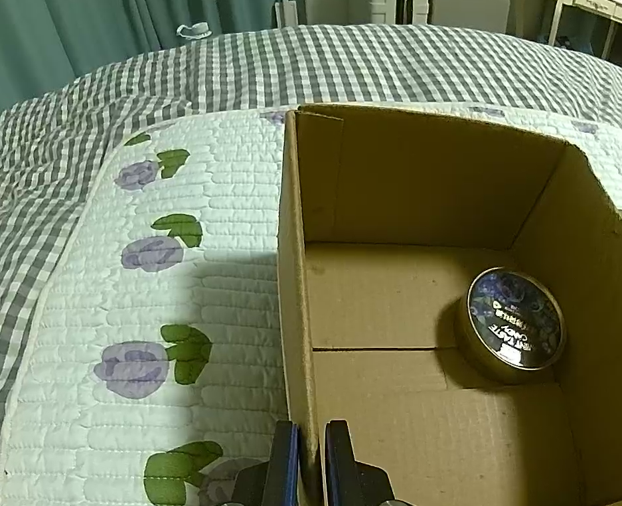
Work out how far the point at (333, 297) is from the camera's viewpoint. Answer: 26.2 centimetres.
depth from camera for the point at (403, 335) Answer: 24.6 centimetres.
Does the point at (488, 401) or the point at (230, 19) sit farther from the camera? Answer: The point at (230, 19).
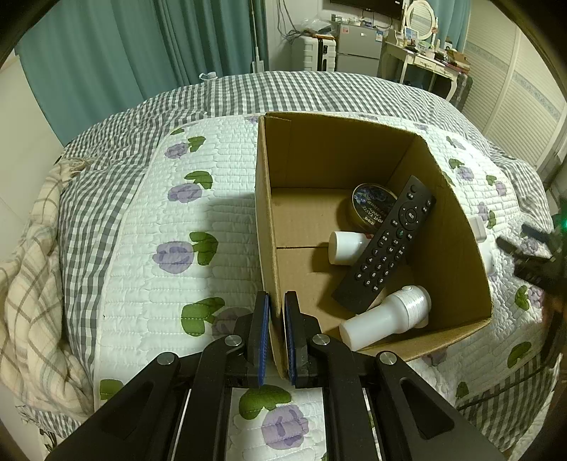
Work out how far the point at (264, 218) is from the camera's viewpoint. Answer: 15.0 centimetres.
depth from camera for the point at (177, 183) Answer: 27.8 centimetres.
Does the point at (226, 271) or the point at (301, 421) sit farther from the camera? Answer: The point at (226, 271).
